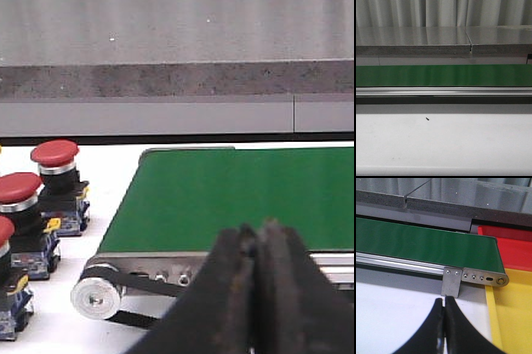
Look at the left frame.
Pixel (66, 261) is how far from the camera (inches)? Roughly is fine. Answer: approximately 19 in
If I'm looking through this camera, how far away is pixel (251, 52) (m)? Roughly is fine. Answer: approximately 0.66 m
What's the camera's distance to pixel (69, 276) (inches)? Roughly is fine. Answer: approximately 19 in
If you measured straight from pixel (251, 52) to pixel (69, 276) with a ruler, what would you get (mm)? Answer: approximately 329 mm
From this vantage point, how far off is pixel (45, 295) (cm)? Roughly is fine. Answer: approximately 46 cm
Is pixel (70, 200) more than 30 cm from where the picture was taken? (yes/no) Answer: yes
